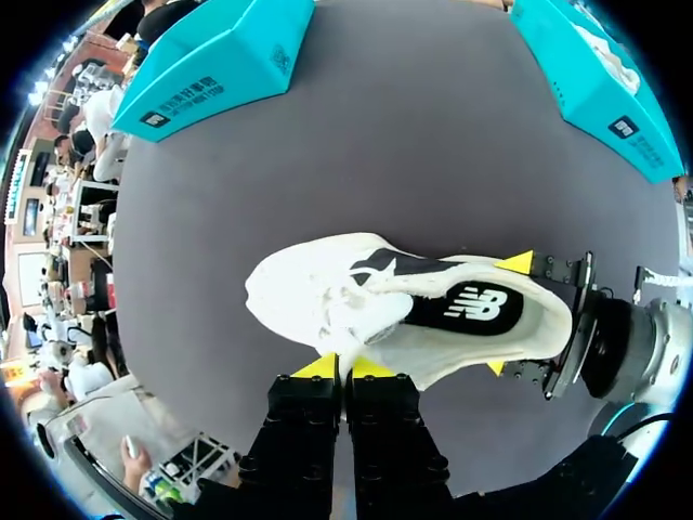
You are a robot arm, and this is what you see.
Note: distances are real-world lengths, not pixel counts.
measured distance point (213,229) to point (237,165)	9.7 centimeters
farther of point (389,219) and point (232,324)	Point (232,324)
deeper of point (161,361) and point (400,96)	Point (161,361)
